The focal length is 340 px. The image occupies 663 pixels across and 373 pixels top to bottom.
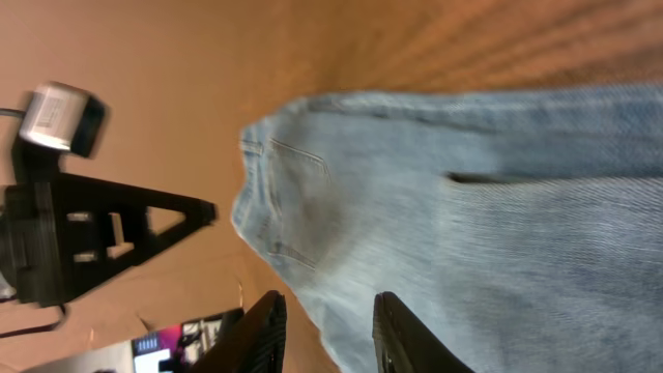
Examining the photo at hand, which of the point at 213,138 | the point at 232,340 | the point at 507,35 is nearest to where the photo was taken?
the point at 232,340

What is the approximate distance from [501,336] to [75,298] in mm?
208

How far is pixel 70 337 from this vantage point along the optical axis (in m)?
0.754

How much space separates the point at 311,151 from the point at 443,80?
19.6 centimetres

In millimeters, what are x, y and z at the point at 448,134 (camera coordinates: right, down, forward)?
(65, -27, 181)

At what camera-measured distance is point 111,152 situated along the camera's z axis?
0.711 metres

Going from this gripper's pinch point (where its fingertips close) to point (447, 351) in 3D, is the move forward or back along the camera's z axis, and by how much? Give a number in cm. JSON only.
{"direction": "back", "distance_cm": 3.6}

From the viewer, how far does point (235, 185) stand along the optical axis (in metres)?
0.826

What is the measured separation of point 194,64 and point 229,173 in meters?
0.258

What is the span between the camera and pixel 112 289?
0.774 metres

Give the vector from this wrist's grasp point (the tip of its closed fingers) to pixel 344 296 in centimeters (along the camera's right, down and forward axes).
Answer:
(1.5, 6.6, 20.8)

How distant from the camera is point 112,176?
2.356ft

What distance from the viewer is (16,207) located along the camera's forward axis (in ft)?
0.560

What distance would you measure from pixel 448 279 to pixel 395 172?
0.076m

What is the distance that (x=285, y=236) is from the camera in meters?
0.441

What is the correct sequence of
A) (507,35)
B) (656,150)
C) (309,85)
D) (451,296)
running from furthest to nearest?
(309,85), (451,296), (507,35), (656,150)

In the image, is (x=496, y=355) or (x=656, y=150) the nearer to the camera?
(x=656, y=150)

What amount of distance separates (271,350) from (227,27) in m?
0.810

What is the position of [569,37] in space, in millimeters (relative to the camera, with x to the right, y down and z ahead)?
(90, -55, 124)

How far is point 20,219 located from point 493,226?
23.6cm

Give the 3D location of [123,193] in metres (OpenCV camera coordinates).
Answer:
(-0.114, 0.005, 0.187)

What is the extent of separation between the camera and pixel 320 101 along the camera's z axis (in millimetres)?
330

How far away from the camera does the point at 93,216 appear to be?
0.589ft

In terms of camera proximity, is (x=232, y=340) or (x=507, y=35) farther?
(x=507, y=35)

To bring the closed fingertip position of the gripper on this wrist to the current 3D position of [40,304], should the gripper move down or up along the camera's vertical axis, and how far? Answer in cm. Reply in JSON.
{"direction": "down", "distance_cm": 2.3}

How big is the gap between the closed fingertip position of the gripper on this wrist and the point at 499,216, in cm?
10.1

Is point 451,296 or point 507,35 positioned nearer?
point 507,35
